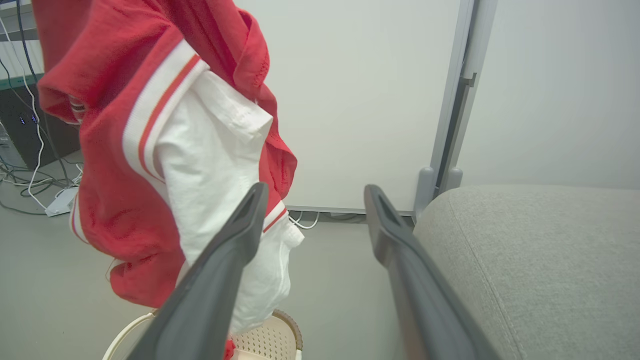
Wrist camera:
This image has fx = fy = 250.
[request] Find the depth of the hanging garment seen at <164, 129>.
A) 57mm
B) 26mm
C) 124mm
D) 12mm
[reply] C
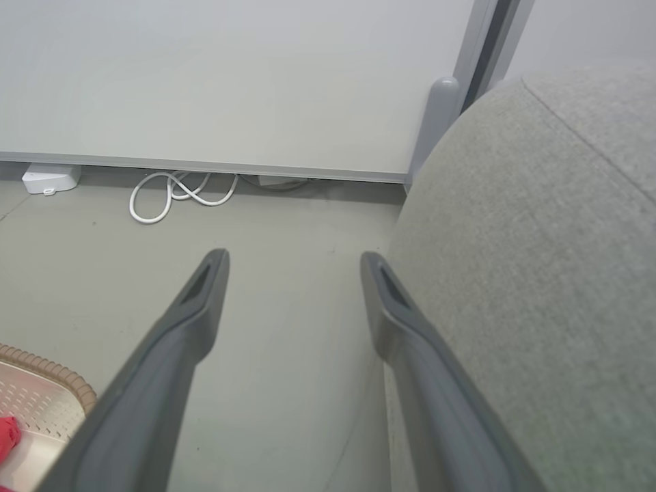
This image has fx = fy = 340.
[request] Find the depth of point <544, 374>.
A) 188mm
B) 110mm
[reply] B
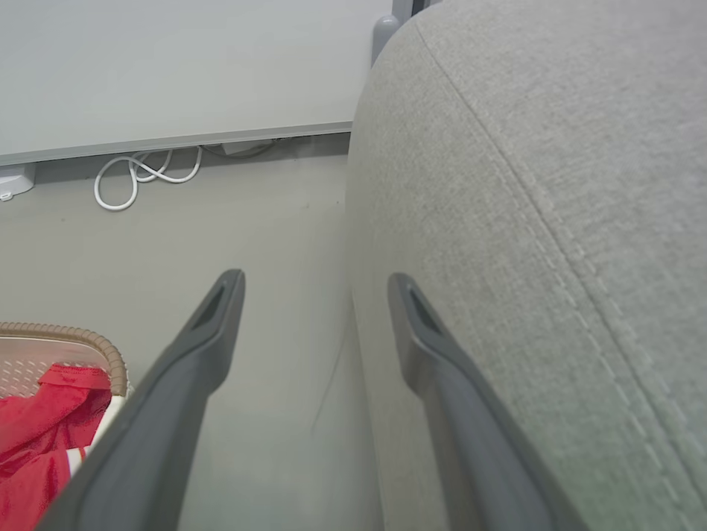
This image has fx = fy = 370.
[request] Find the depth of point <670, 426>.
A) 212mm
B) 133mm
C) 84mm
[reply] C
